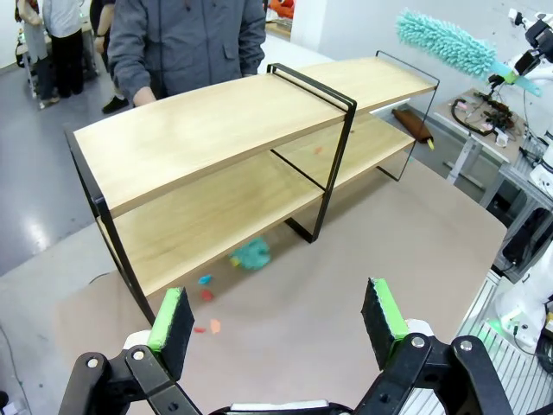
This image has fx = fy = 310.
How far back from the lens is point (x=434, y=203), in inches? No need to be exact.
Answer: Depth: 35 inches.
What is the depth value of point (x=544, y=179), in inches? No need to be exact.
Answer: About 53 inches from the camera.
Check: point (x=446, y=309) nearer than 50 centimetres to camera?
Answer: No.
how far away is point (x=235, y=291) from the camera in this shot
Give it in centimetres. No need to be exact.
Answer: 63 centimetres.
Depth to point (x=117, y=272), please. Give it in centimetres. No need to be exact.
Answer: About 62 centimetres.
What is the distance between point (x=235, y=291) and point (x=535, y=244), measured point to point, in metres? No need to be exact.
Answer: Best guess: 2.23 metres.
